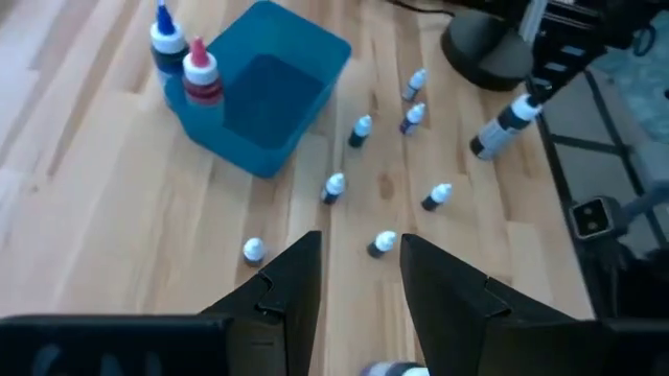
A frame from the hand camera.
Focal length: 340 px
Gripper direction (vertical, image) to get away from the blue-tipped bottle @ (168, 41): down.
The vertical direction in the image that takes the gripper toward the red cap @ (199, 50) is up.
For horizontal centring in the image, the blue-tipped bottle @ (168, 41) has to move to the right.
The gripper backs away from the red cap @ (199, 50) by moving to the right.
